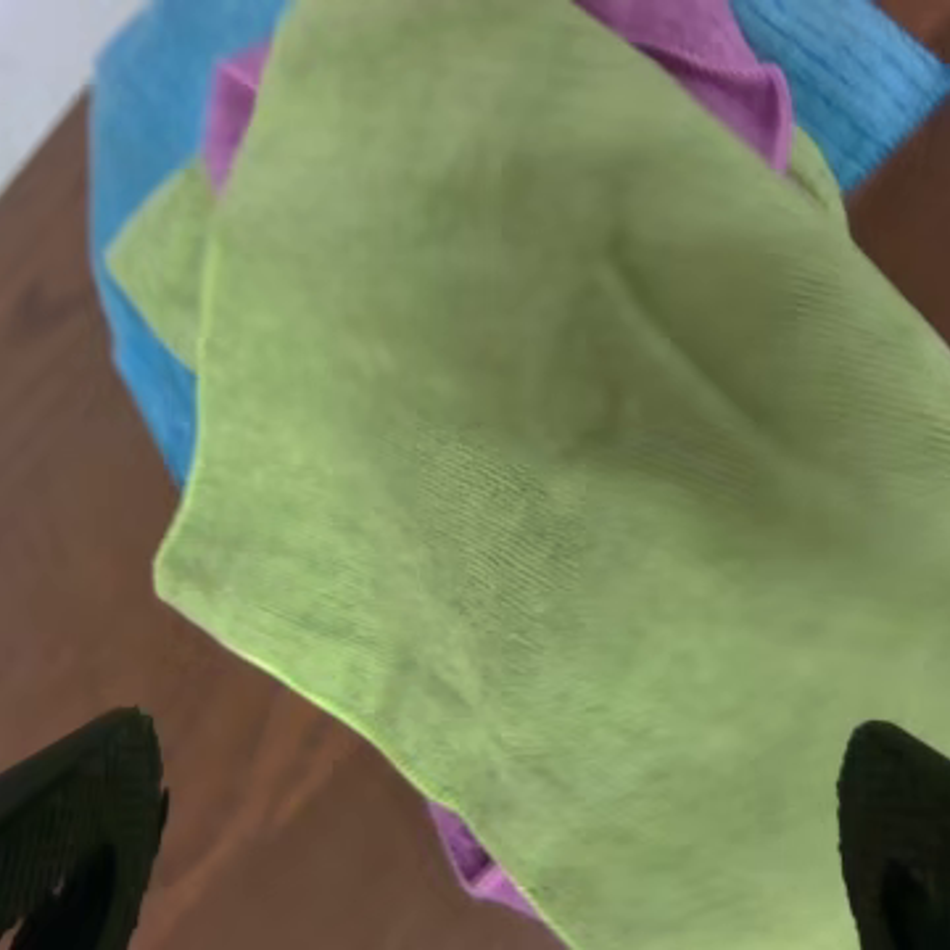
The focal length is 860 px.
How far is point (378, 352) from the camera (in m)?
0.27
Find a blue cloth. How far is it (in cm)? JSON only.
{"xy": [866, 80], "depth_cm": 27.5}
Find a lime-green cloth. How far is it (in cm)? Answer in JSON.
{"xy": [626, 523], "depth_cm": 24.0}
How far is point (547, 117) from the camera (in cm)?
26.1
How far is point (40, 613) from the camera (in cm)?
36.2
